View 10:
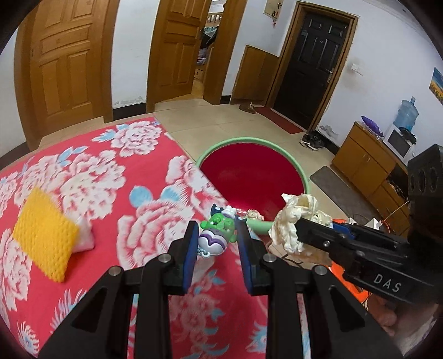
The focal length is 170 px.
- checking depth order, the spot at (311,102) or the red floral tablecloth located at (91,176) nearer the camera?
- the red floral tablecloth located at (91,176)
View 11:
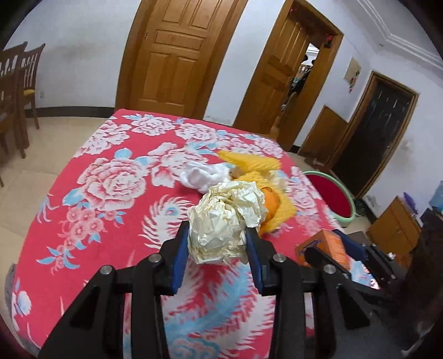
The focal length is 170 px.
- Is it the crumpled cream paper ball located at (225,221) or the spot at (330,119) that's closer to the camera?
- the crumpled cream paper ball located at (225,221)
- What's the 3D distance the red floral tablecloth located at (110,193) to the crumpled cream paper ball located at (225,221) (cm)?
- 17.6 centimetres
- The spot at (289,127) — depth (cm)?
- 221.7 centimetres
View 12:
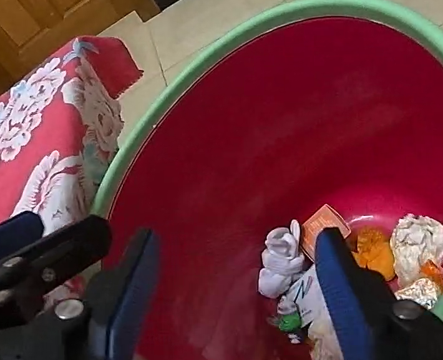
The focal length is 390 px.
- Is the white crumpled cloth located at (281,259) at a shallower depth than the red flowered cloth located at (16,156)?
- no
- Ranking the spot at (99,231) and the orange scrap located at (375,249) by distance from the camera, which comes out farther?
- the orange scrap located at (375,249)
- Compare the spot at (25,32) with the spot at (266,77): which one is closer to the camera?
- the spot at (266,77)
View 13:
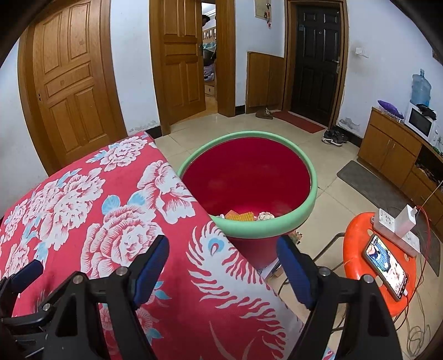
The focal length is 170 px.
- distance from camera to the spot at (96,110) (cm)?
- 118.7 centimetres
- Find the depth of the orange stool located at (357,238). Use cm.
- 26.3 centimetres
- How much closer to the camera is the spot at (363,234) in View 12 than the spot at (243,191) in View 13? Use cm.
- 7.3 centimetres
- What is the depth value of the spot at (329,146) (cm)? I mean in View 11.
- 234.6 centimetres
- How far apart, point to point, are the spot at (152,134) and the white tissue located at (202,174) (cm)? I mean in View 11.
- 20.2 centimetres
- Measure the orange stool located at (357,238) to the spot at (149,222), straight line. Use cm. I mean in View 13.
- 38.0 centimetres
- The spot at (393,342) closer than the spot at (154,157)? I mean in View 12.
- yes
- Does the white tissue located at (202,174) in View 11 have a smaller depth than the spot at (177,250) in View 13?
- no
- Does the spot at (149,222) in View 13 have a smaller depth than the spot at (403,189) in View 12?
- yes
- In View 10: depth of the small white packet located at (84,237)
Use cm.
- 13.2 centimetres
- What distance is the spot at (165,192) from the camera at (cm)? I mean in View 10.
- 22.9 centimetres
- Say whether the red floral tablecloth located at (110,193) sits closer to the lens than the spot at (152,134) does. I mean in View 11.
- yes
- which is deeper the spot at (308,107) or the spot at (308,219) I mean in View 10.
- the spot at (308,107)
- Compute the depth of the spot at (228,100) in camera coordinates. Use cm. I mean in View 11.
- 165.9 centimetres
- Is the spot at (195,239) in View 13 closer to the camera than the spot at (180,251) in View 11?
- no
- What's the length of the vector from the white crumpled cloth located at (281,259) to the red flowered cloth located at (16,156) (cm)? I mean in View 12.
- 26.3 centimetres
